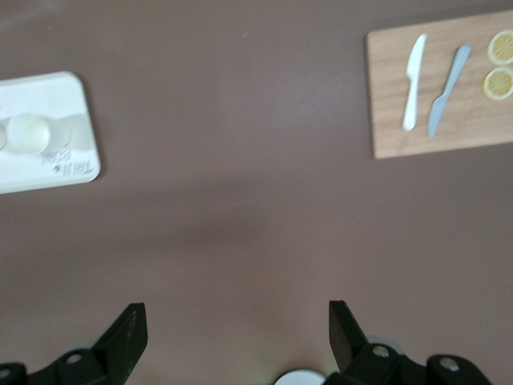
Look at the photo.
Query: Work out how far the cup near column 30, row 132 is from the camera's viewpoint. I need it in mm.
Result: 580 mm.
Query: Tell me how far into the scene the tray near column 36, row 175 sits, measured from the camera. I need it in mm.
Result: 656 mm.
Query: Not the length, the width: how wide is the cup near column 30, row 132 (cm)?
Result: 7.8 cm.
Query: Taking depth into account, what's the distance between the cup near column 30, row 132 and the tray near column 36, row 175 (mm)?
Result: 116 mm.
